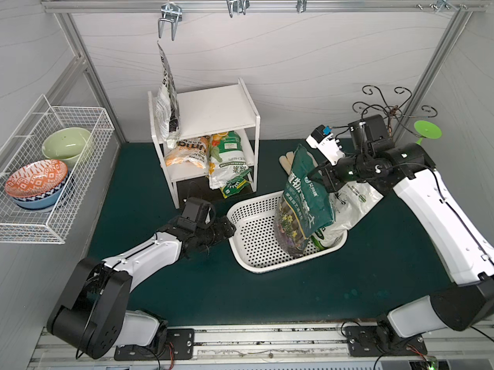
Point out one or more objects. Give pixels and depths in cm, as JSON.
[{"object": "white perforated plastic basket", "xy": [250, 226], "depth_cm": 97.3}, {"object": "white green fertilizer bag", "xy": [349, 203], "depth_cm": 82.2}, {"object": "black white fertilizer bag", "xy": [168, 121], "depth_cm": 68.9}, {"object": "dark green soil bag", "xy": [305, 207], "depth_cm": 72.8}, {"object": "white green lower shelf bag", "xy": [227, 161], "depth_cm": 89.3}, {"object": "copper scroll stand rod", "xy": [374, 102], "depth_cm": 90.5}]
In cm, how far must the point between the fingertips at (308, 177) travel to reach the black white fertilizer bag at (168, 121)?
38.0
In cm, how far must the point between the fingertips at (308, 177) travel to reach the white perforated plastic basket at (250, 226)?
32.8
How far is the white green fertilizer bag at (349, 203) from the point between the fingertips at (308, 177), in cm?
17.5
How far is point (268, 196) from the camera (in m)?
0.952
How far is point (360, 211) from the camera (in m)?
0.789
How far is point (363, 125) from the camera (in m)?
0.566
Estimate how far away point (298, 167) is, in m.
0.757
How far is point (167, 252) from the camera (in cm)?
58.8
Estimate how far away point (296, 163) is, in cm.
76.1
